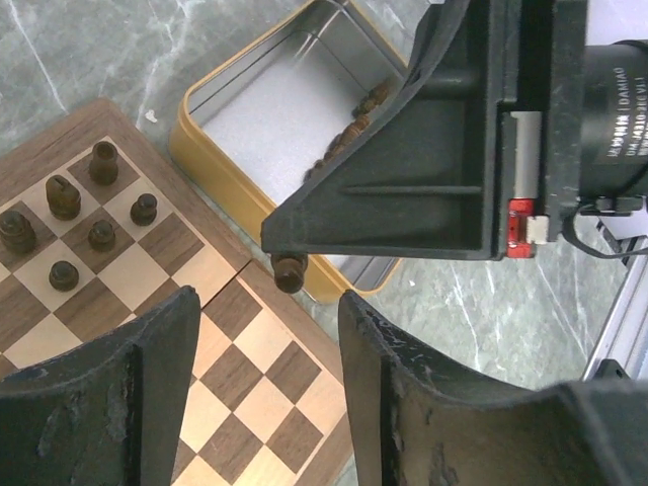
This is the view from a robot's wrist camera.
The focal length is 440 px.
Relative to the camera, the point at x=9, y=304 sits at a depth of 22.0 centimetres.
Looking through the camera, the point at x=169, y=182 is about 27.7 centimetres away.
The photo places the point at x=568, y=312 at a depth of 48.4 centimetres.
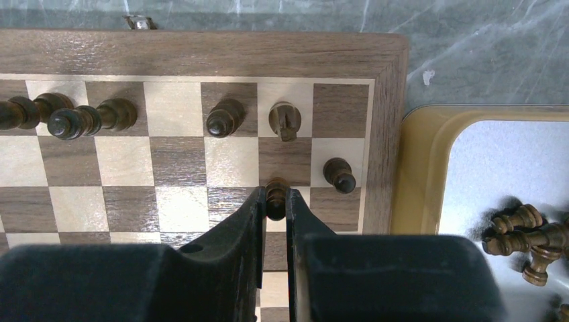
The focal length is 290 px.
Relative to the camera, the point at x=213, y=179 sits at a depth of 17.1 centimetres.
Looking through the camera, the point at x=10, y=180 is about 16.6 centimetres away.
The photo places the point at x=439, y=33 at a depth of 17.9 centimetres.
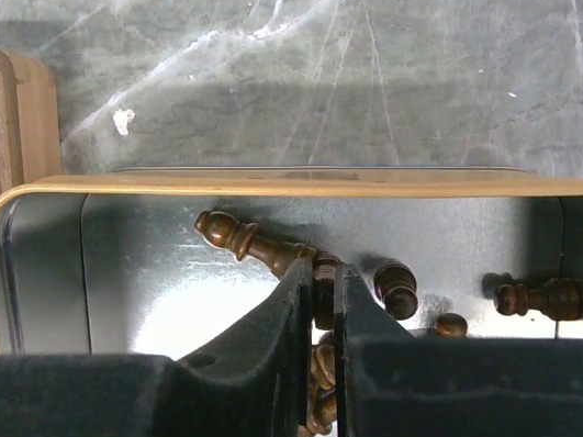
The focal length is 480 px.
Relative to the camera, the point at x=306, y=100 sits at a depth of 17.5 centimetres.
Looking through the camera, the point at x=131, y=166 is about 18.6 centimetres away.
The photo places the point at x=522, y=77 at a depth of 16.6 centimetres.
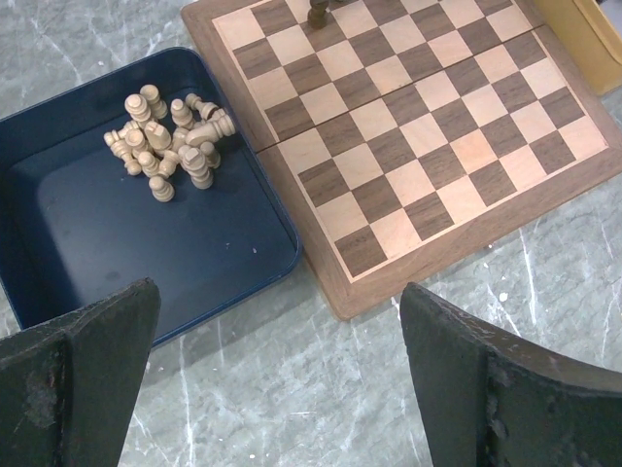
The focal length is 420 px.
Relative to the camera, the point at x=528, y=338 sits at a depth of 34.5 centimetres.
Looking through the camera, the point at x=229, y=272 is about 32.7 centimetres away.
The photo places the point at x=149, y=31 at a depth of 36.3 centimetres.
